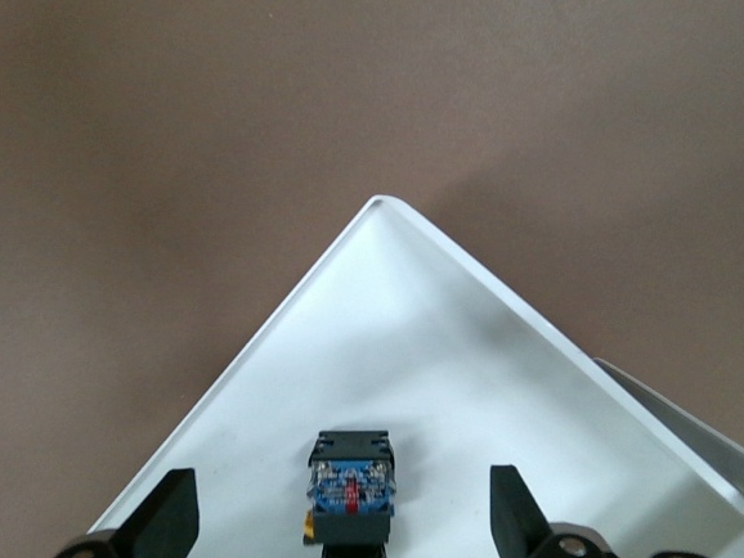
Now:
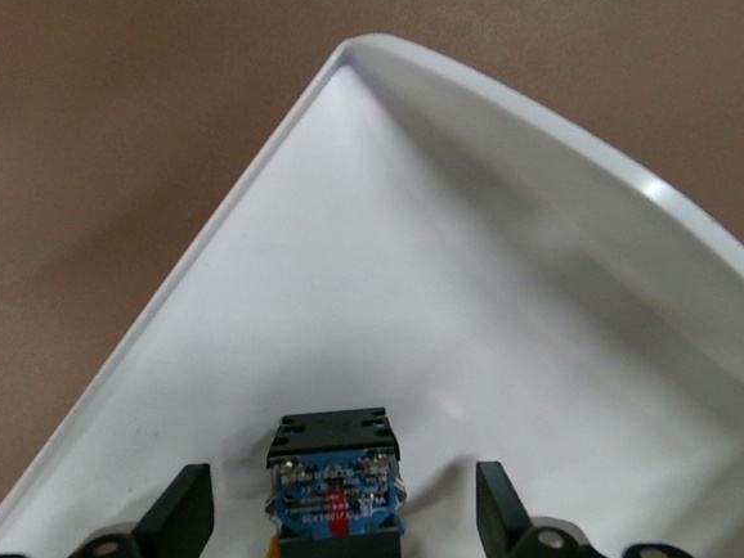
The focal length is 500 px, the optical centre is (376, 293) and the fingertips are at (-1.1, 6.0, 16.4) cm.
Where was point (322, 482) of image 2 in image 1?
[342, 479]
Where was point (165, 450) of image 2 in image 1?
[241, 448]
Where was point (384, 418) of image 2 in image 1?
[386, 439]
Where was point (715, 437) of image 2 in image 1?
[621, 469]
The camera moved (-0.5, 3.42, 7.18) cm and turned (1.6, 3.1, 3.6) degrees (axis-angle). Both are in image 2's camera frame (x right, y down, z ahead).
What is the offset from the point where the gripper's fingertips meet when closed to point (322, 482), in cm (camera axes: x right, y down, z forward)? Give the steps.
Match in image 1: (342, 479)
Lens distortion: small, but the point shifts too little to triangulate reliably
Depth ≈ 13.0 cm
Right of the camera = (x − centre x) × depth ÷ focal length = (322 − 376) × 13.0 ÷ 500 = -1.4 cm
Down from the camera = (y − centre y) × depth ÷ focal length = (482 − 293) × 13.0 ÷ 500 = 4.9 cm
From the fingertips = (right, down, depth) − fingertips = (-1.4, 4.9, 13.0) − (-1.1, 6.0, 16.4) = (-0.3, -1.1, -3.4) cm
Would the fingertips close on that exact spot? maybe
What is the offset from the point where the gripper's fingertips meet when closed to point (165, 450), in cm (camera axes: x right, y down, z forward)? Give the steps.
Match in image 1: (241, 448)
Lens distortion: small
Corrected for the turn = (241, 448) rotated by (-1.6, -3.1, -3.6) degrees = (221, 475)
Disparity in x = 221 − 165 = 56 px
Pixels from centre = 221 − 376 = -155 px
Depth = (focal length × move right − pixels from centre × move ahead) ÷ disparity = (500 × (-0.5) − (-155) × 7.18) ÷ 56 = (-250 − (-1112.9)) ÷ 56 = 862.9 ÷ 56 = 15.4 cm
Right of the camera = (x − centre x) × depth ÷ focal length = (165 − 376) × 15.4 ÷ 500 = -6.5 cm
Down from the camera = (y − centre y) × depth ÷ focal length = (450 − 293) × 15.4 ÷ 500 = 4.8 cm
From the fingertips = (right, down, depth) − fingertips = (-6.5, 4.8, 15.4) − (-1.1, 6.0, 16.4) = (-5.4, -1.2, -1.0) cm
Would the fingertips close on that exact spot? no
